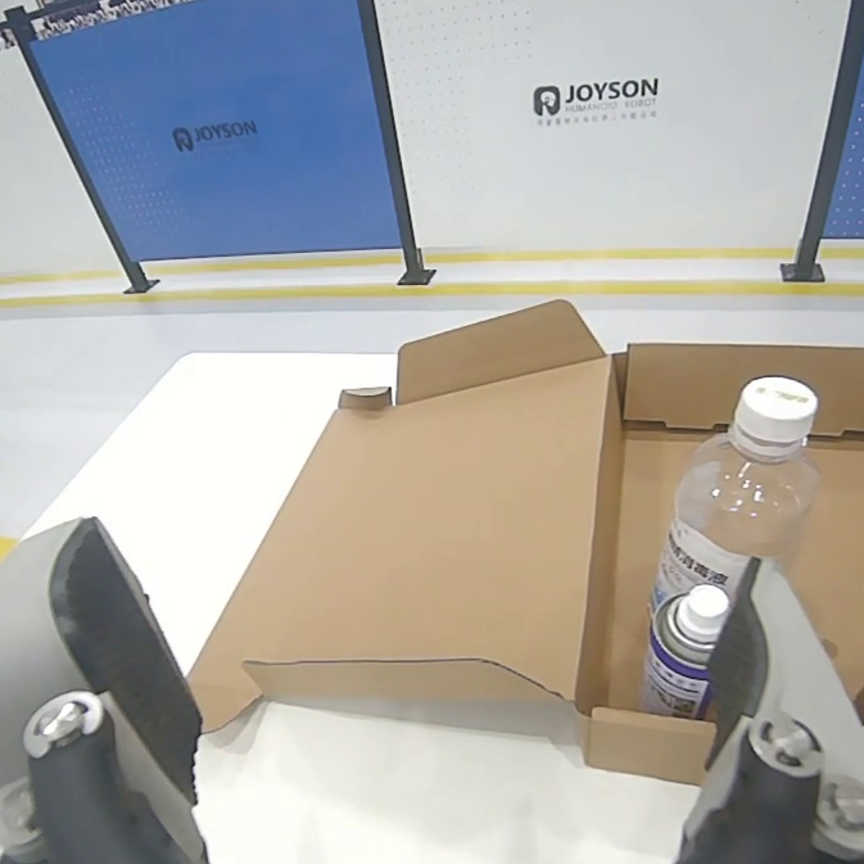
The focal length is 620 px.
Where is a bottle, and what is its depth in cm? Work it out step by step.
Location: (746, 492)
Endpoints: (682, 479), (803, 524)
Apparent size = √((803 − 682)² + (524 − 479)²) = 129 px
Real size ≈ 5.6 cm
Depth = focal length × real size / apparent size = 620 × 5.6 / 129 = 26.9 cm
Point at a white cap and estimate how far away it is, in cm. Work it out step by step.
Location: (776, 407)
Endpoints: (739, 401), (813, 420)
Apparent size = √((813 − 739)² + (420 − 401)²) = 76 px
Real size ≈ 3.0 cm
Depth = focal length × real size / apparent size = 620 × 3.0 / 76 = 24.5 cm
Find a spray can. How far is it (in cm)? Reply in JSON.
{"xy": [683, 628], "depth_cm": 27.8}
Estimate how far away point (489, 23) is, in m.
1.899
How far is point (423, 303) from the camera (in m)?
2.343
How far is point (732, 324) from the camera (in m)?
1.934
